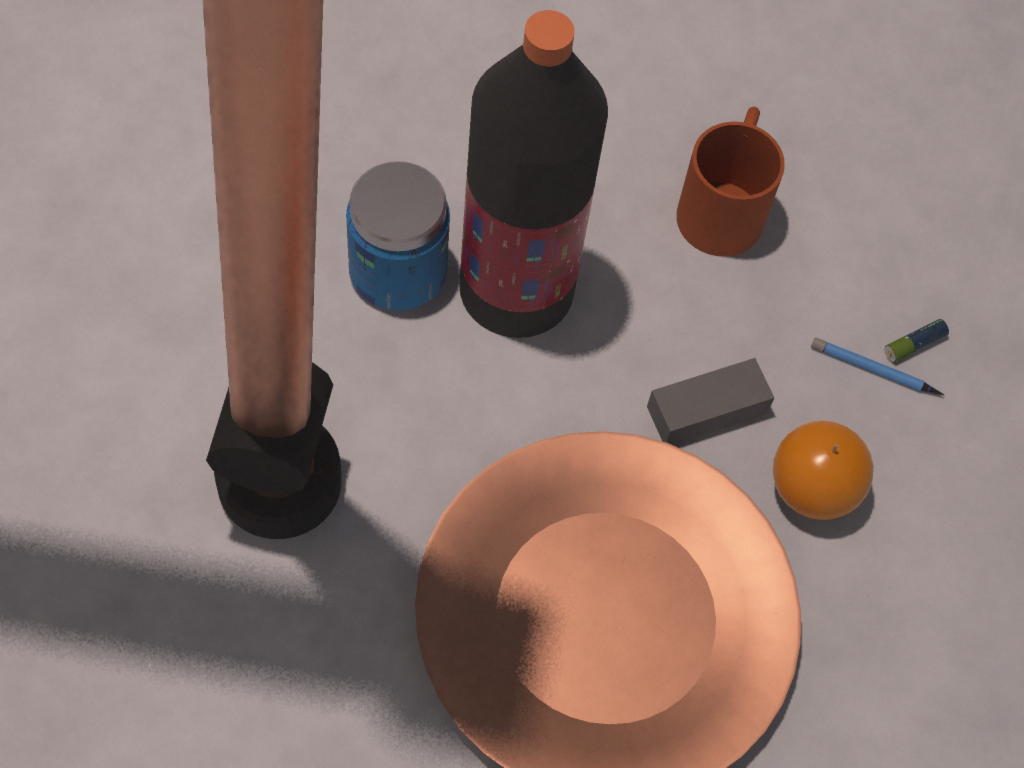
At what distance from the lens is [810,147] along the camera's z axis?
1376 millimetres

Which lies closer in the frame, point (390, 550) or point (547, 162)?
point (547, 162)

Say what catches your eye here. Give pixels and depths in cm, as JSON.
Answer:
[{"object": "jar", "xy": [398, 235], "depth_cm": 120.0}, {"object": "battery", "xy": [916, 340], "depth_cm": 128.7}]

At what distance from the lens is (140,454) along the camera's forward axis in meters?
1.222

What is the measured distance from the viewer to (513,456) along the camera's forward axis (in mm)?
1216

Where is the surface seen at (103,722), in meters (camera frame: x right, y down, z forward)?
(-0.271, 0.225, 1.135)

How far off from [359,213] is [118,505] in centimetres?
26.7

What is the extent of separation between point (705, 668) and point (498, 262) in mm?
315

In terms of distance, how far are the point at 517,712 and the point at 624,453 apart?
8.02 inches

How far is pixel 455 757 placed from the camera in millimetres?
1139

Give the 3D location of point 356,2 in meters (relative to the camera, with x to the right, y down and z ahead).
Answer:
(-0.129, -0.316, 1.414)

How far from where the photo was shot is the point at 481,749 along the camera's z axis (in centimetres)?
112.1

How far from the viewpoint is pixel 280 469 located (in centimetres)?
109.9

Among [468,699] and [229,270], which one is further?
[468,699]

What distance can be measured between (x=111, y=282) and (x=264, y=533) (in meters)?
0.241

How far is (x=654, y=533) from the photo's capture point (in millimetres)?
1215

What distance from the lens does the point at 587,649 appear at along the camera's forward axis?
3.850ft
